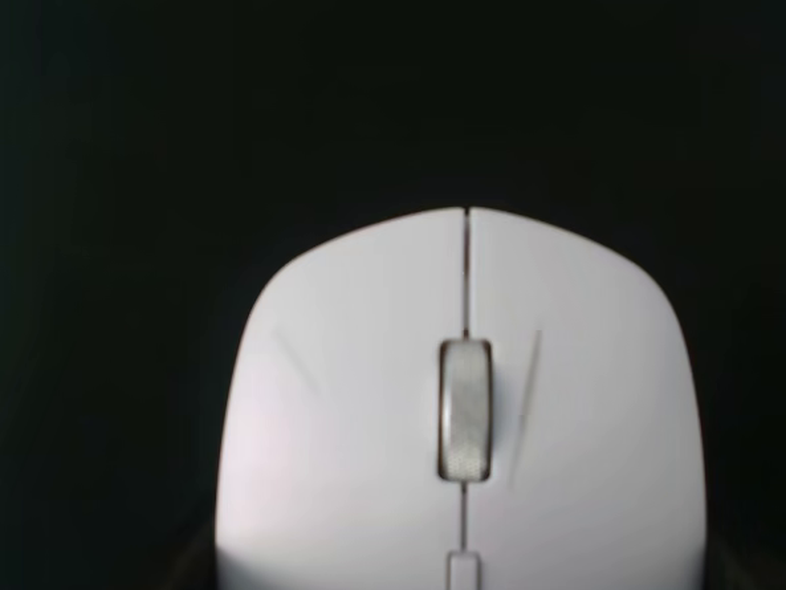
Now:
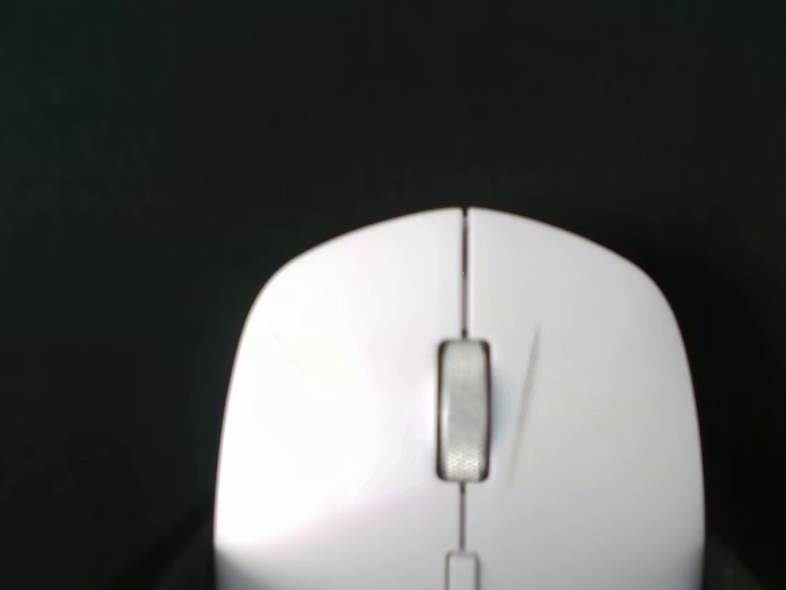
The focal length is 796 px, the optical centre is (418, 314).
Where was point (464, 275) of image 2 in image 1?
moved
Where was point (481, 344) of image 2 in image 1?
moved
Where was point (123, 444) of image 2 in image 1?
[179, 416]
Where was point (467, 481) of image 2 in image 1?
moved
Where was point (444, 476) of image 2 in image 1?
moved
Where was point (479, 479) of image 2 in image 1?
moved
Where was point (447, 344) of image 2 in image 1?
moved
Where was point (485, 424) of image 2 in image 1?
moved
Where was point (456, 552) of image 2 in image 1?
moved
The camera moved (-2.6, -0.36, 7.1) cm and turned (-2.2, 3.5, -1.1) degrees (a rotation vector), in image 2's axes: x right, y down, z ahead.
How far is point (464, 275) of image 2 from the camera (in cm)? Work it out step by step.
Match in image 1: it moved, so can't triangulate
Estimated depth ≈ 9.4 cm
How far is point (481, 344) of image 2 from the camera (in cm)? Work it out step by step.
Match in image 1: it moved, so can't triangulate
Estimated depth ≈ 9.0 cm
